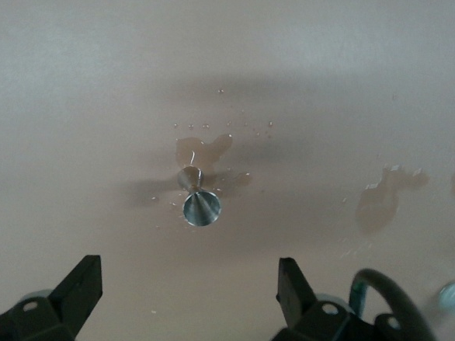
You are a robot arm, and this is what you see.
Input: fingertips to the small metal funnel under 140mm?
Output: No.
